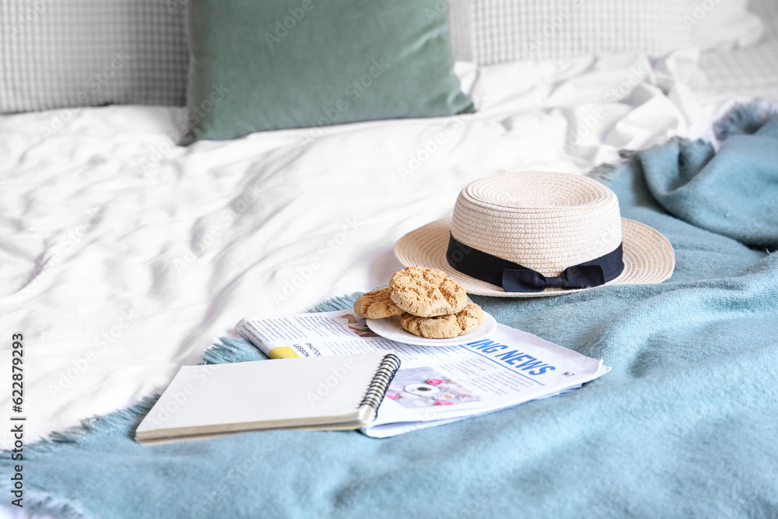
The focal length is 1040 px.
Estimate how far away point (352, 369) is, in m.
1.01
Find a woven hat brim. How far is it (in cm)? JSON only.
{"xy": [635, 239], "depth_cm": 134.3}
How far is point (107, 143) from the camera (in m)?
1.70
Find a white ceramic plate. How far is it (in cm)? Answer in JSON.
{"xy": [409, 338], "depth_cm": 108.4}
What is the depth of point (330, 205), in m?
1.42
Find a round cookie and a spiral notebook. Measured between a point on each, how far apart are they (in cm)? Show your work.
Round cookie: at (443, 323), depth ≈ 108.2 cm
Spiral notebook: at (271, 398), depth ≈ 97.7 cm
Offset in the image plane ≈ 17.9 cm
Depth offset = 108.2 − 97.7 = 10.5 cm
Total distance = √(offset in the image plane² + depth offset²) = √(17.9² + 10.5²) = 20.8 cm
